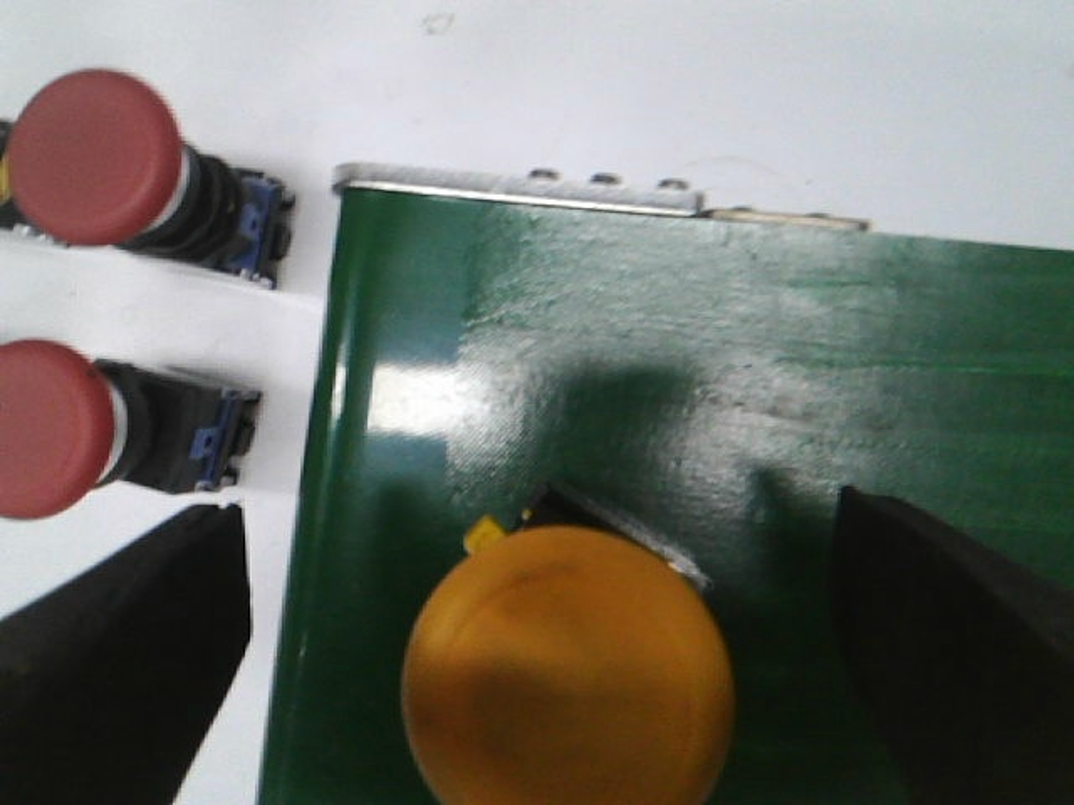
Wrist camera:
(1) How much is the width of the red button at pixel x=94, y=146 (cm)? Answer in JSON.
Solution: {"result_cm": 3.8}
